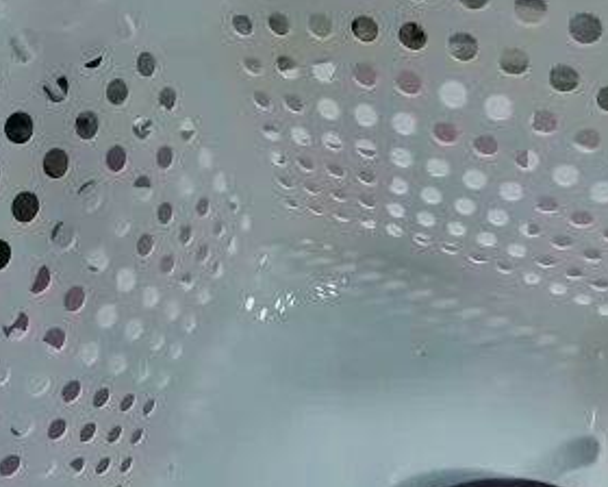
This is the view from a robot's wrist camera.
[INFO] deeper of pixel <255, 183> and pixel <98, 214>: Pixel <255, 183>
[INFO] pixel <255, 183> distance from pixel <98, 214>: 8.7cm
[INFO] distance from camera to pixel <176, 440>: 16.6cm
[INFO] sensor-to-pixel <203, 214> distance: 18.3cm
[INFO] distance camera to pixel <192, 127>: 16.1cm
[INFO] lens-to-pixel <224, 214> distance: 19.6cm
